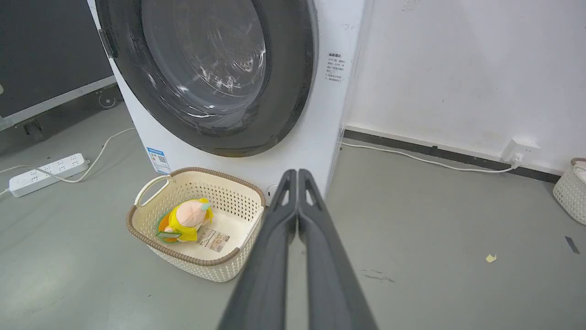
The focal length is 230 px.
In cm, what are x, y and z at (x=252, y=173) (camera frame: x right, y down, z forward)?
(-10.8, 2.8, 62.6)

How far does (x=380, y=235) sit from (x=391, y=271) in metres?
0.109

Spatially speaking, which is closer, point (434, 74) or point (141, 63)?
point (141, 63)

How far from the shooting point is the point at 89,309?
0.488m

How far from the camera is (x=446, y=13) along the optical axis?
69.1 cm

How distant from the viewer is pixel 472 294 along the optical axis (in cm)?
55.2

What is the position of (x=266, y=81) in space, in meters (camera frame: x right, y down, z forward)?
(-0.047, -0.150, 0.415)

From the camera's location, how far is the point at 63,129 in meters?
1.060

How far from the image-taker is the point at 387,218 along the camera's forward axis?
0.729 metres

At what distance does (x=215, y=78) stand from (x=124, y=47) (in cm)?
20.9

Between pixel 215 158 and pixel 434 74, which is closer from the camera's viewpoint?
pixel 215 158

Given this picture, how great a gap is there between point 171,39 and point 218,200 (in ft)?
1.439

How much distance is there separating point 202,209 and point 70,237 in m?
0.441

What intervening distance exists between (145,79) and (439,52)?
2.965 ft

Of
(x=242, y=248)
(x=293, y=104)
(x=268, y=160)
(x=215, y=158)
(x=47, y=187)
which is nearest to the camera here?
(x=293, y=104)

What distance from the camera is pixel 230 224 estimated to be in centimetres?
67.2

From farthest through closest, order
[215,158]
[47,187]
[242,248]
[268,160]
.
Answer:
[47,187] > [215,158] > [268,160] > [242,248]

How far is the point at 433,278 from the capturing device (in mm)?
583

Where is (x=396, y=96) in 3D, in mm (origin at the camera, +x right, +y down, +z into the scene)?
(417, -264, 894)

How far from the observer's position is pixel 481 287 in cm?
56.3

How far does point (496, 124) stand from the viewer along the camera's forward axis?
831mm

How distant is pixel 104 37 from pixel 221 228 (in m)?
0.538

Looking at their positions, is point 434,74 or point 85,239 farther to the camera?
point 434,74
